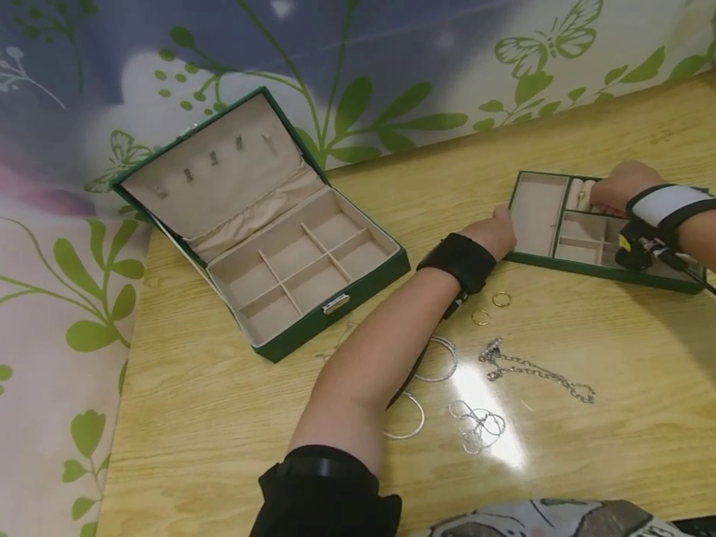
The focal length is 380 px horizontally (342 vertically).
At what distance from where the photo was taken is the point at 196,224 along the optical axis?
20.20 inches

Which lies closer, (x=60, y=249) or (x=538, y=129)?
(x=60, y=249)

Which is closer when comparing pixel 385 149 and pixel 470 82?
pixel 470 82

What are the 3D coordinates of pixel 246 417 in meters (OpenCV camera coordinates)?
(-0.136, 0.203, 0.458)

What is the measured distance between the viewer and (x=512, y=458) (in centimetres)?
37.1

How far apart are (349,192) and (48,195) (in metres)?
0.403

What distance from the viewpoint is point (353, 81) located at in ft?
1.601

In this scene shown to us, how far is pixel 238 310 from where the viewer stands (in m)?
0.518

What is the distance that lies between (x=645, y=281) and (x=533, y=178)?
207mm

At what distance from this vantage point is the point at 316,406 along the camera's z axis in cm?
29.9

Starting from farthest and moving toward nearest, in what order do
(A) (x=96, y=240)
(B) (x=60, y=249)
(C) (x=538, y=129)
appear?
(C) (x=538, y=129), (A) (x=96, y=240), (B) (x=60, y=249)

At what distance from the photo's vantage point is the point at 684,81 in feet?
1.878

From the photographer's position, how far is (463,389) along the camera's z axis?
417 millimetres

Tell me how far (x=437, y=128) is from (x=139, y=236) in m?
0.534

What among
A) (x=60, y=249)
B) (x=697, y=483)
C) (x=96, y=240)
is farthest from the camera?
(x=96, y=240)

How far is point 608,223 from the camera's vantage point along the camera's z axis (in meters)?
0.469

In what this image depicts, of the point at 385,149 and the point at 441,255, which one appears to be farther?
the point at 385,149

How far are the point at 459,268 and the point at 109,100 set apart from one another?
0.498 m

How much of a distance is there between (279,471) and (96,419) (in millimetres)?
329

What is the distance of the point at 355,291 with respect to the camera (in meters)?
0.464

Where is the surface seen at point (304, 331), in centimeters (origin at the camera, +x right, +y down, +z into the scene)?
(-6.6, 8.8, 46.6)

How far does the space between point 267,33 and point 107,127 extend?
0.262 m

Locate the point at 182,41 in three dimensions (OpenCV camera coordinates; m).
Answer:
(-0.196, -0.282, 0.418)
